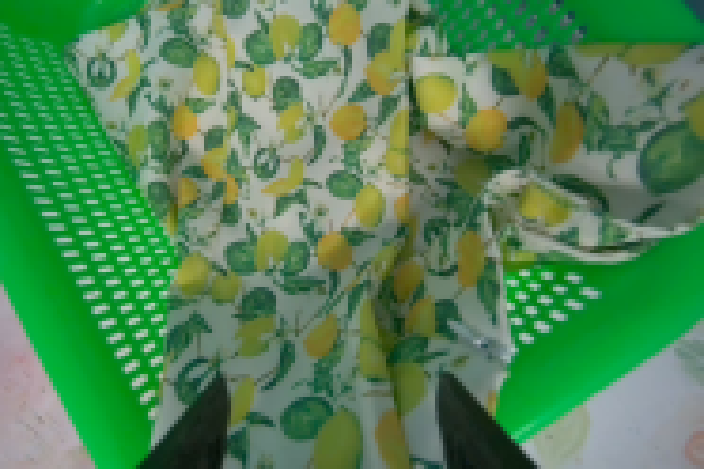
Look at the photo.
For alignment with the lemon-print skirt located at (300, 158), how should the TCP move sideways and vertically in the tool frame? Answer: 15 mm left / 28 mm up
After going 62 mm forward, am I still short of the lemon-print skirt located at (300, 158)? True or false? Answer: True
